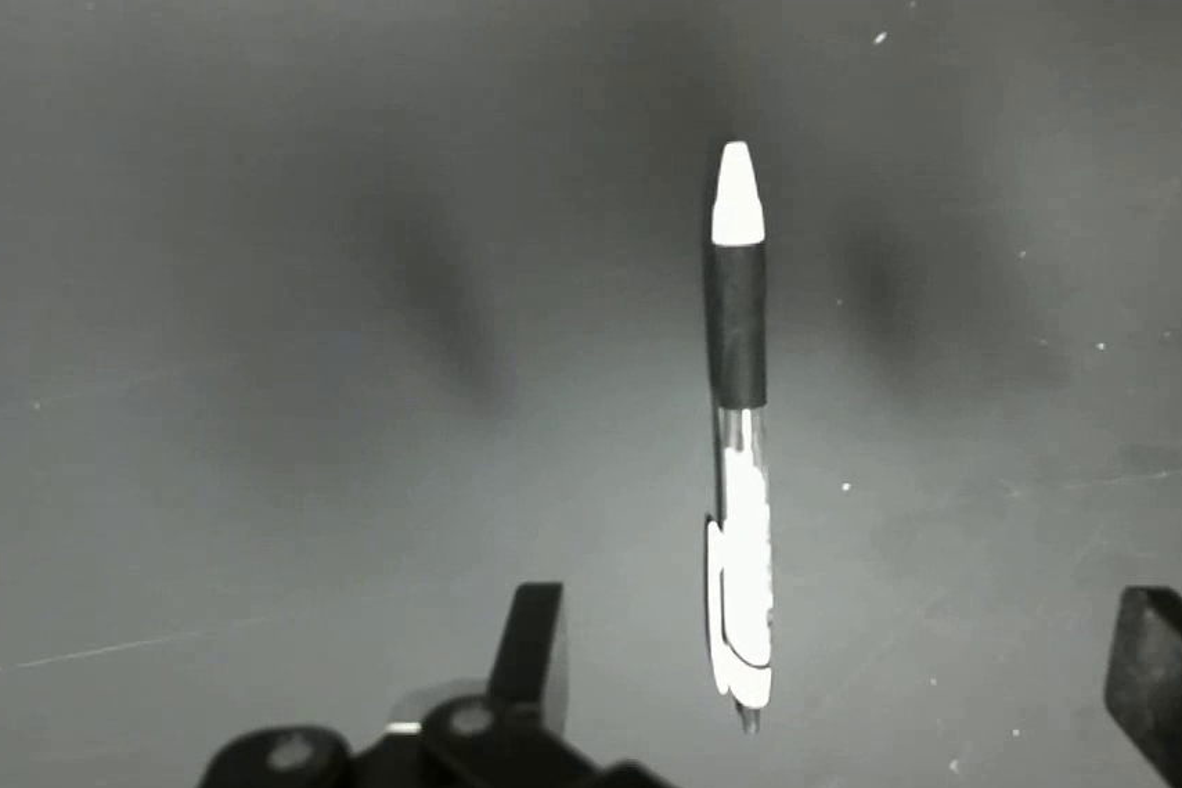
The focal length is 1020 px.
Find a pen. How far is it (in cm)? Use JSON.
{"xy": [738, 533], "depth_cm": 24.0}
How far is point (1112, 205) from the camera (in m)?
0.221
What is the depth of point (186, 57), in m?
0.193
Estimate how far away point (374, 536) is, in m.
0.233
